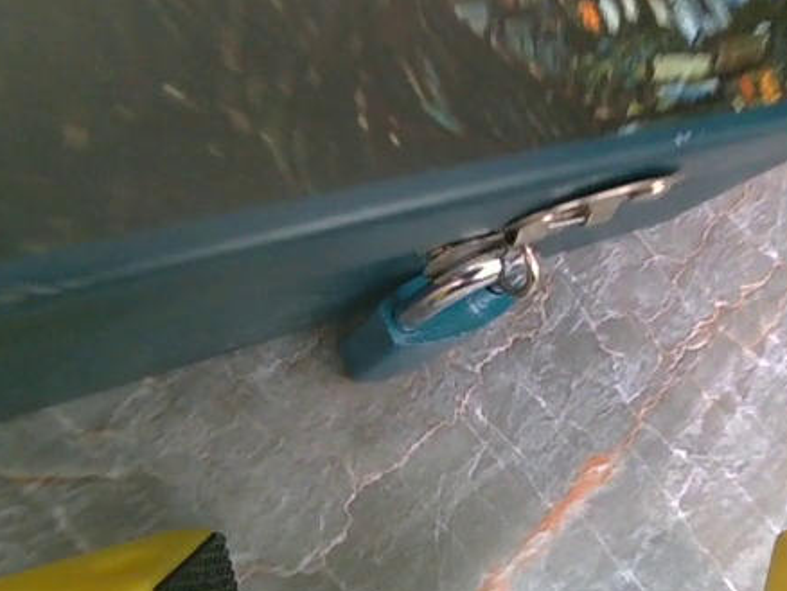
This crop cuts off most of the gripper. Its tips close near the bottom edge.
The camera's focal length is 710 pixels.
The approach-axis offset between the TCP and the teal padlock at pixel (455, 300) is 1.8 cm.
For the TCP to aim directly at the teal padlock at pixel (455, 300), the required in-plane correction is 0.6 cm to the left and 3.0 cm up.
